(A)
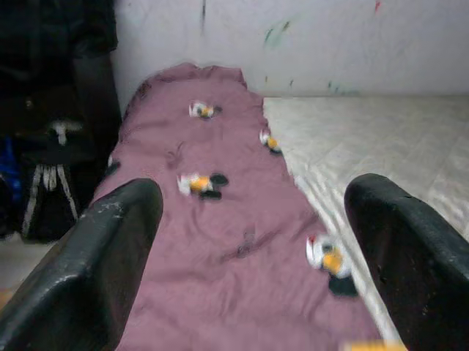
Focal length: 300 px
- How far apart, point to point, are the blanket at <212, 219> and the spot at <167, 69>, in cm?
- ~83.3 cm
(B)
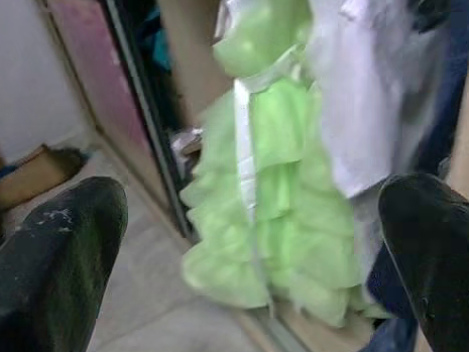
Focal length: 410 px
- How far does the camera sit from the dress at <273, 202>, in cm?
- ~68.8 cm
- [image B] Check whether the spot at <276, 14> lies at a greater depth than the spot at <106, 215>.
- Yes
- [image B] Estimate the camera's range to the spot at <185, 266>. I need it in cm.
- ~82.2 cm
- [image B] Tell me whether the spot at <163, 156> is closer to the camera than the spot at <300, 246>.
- No
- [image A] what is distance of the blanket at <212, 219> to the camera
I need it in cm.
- ~58.8 cm
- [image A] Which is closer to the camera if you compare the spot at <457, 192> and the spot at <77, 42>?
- The spot at <457, 192>
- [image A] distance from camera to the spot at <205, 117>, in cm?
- ~102.0 cm
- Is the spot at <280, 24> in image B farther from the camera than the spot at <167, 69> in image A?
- No
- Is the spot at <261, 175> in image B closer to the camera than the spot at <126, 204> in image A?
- No
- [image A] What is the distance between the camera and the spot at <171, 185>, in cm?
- ~68.5 cm
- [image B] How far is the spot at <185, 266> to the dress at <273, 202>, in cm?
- ~25.2 cm
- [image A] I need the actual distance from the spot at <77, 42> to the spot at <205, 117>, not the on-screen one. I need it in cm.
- ~42.8 cm
